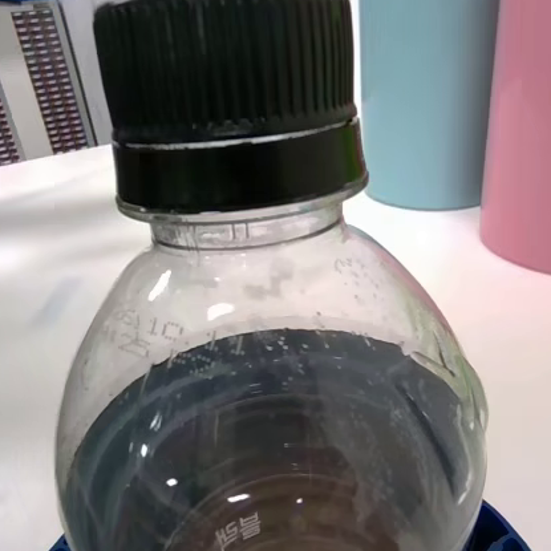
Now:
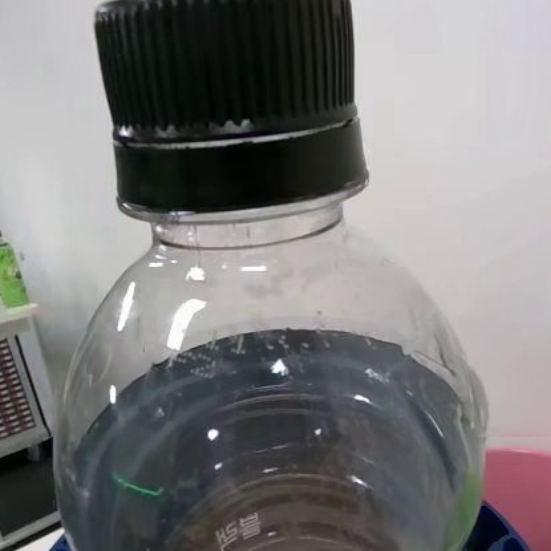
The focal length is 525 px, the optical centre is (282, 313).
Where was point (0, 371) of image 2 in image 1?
[57, 89]
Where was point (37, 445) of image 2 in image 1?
hidden
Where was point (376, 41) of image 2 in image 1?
out of view
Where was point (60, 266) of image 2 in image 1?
out of view
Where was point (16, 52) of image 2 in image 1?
out of view
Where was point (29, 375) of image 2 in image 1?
[85, 98]
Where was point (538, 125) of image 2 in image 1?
out of view
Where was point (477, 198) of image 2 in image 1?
out of view
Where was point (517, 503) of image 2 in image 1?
out of view
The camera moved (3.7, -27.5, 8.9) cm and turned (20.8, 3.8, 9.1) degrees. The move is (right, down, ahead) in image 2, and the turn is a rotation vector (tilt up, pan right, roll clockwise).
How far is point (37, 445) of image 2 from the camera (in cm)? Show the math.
Same point in image 1: hidden, so can't triangulate
Depth by eye ~ 315.8 cm
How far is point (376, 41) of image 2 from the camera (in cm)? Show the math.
Same point in image 1: out of view, so can't triangulate
Depth by eye ~ 41.5 cm
